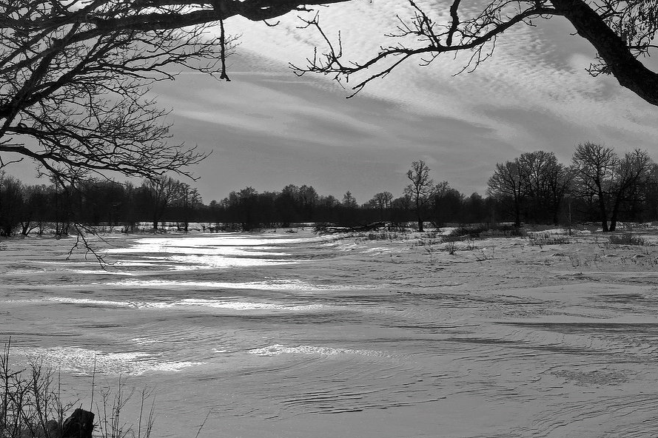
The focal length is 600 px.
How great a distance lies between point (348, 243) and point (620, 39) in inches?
1692

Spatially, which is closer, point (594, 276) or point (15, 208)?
point (594, 276)

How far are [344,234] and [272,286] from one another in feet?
148

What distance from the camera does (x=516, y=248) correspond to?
3118 centimetres

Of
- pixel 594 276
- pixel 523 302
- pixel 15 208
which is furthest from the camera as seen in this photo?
pixel 15 208

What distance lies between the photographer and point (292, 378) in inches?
391

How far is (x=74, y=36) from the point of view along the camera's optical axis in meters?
3.07

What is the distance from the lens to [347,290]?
2058 centimetres

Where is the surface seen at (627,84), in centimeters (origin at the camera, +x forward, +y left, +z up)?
(367, -177, 80)

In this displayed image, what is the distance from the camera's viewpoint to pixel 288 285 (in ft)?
72.2

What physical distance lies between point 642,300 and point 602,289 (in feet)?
6.47

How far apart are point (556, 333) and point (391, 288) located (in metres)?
8.28

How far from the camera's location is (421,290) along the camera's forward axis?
20.1 m

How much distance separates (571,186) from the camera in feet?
250

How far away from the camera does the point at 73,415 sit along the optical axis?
5855 millimetres

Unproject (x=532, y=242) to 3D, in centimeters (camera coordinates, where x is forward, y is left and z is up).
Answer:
(3413, -1119, -126)

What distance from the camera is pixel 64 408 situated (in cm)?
763

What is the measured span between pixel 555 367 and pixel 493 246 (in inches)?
938

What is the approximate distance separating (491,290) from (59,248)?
3613 centimetres

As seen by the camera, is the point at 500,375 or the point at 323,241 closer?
the point at 500,375

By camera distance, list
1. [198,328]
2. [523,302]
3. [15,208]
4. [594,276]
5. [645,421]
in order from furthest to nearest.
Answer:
[15,208] > [594,276] > [523,302] > [198,328] > [645,421]

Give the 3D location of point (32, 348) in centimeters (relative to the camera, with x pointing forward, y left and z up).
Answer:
(1179, 588, -256)

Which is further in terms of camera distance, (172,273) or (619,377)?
(172,273)
